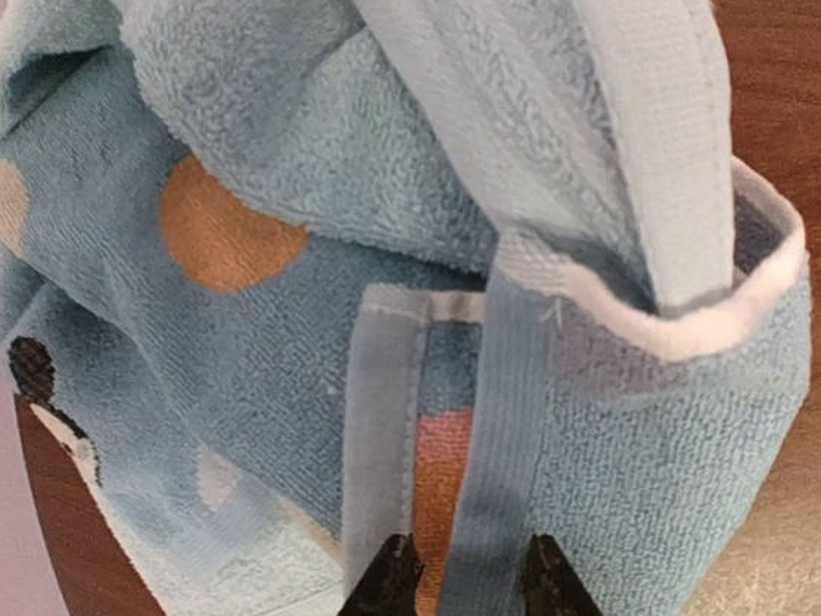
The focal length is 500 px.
### Relative to my fingertips, how far to the side is the towel at (x=298, y=317), in centimeters? Leave out the unit. Use signs: + is left.
+3.7

### At what distance from the camera does the towel at (x=298, y=317) appear, in centimeters? Leave out the unit.
10.3

